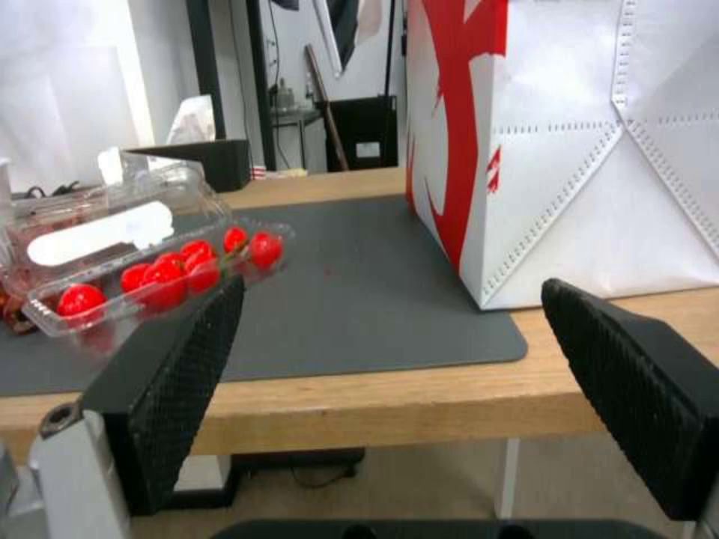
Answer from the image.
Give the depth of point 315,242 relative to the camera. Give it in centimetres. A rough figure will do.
I'd say 43 centimetres.
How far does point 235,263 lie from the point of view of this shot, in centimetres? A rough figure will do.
Its depth is about 33 centimetres.
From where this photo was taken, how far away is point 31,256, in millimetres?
It's roughly 323 millimetres from the lens.
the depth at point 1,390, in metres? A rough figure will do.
The depth is 0.24 metres.
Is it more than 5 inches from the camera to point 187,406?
No
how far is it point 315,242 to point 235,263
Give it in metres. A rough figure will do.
Estimated: 0.12 metres.
